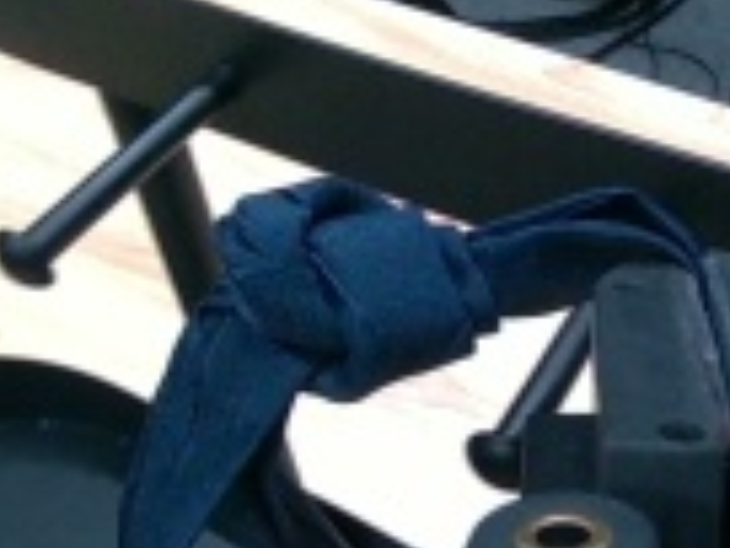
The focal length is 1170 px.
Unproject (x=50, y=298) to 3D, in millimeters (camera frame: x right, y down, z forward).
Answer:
(-105, 9, 431)

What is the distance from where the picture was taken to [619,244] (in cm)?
12.7

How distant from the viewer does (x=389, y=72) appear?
15.5cm

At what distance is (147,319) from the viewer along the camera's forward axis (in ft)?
1.363

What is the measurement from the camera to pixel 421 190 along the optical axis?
16.6 centimetres

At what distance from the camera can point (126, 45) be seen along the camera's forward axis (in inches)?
7.31

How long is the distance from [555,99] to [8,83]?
23.4cm

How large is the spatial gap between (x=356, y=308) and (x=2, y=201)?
38.1cm

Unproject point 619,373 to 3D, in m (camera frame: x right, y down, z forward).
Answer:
(0.020, 0.008, 0.089)

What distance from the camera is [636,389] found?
0.284 ft

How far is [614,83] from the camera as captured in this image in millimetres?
478

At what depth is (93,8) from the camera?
0.604 ft

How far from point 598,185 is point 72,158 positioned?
380mm

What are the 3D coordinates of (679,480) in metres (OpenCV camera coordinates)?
(0.022, 0.014, 0.078)

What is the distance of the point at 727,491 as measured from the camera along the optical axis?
0.080 meters
